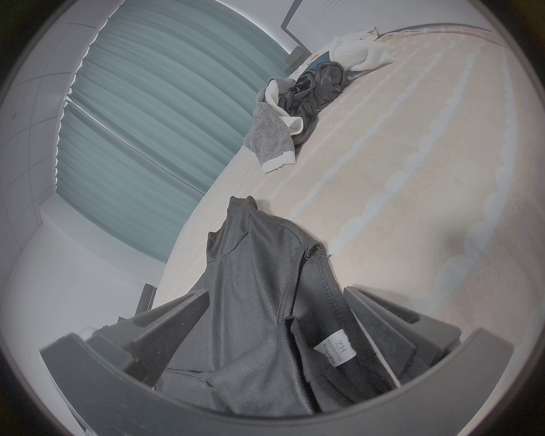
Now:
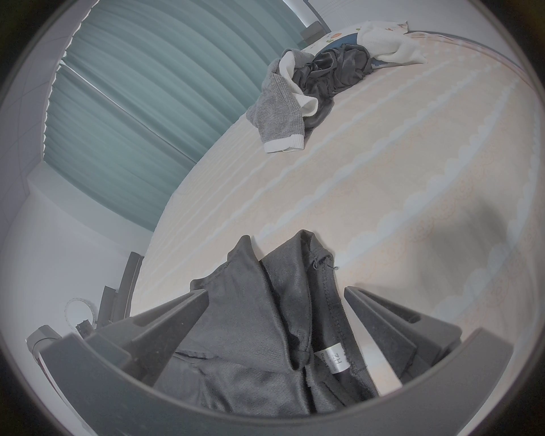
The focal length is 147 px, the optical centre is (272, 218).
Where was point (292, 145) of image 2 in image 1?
[285, 162]
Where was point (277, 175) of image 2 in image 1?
[274, 190]
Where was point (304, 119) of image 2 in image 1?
[292, 137]
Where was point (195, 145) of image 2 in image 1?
[202, 177]
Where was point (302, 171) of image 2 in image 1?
[295, 181]
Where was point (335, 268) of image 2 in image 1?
[330, 256]
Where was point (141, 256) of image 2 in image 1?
[155, 288]
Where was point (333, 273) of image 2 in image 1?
[328, 260]
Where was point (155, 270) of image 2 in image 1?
[169, 296]
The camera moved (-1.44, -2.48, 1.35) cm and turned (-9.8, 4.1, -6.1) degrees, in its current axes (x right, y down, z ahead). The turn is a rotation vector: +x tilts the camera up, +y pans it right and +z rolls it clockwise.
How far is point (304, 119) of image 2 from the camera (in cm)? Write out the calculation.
Match in image 1: (292, 137)
Lens distortion: too large to triangulate
Depth by eye: about 22.4 cm
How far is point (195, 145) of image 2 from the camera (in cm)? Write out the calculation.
Match in image 1: (202, 177)
Lens distortion: too large to triangulate
Depth by eye: about 134.9 cm
